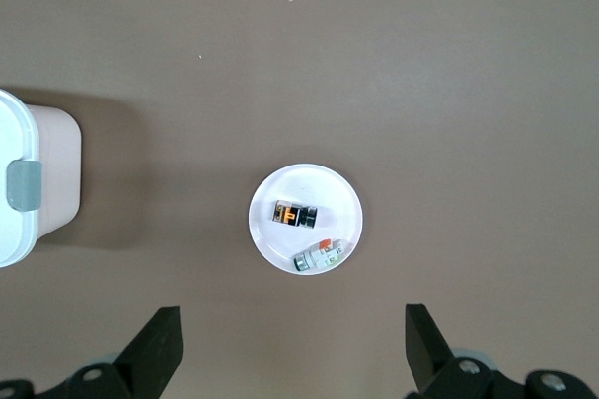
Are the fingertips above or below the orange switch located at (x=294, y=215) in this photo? below
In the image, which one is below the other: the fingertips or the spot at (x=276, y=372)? the spot at (x=276, y=372)
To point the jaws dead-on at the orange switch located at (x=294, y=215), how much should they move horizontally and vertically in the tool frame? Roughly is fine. 0.02 meters left / 0.06 meters down
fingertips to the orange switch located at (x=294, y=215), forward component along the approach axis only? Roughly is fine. 0.44 meters
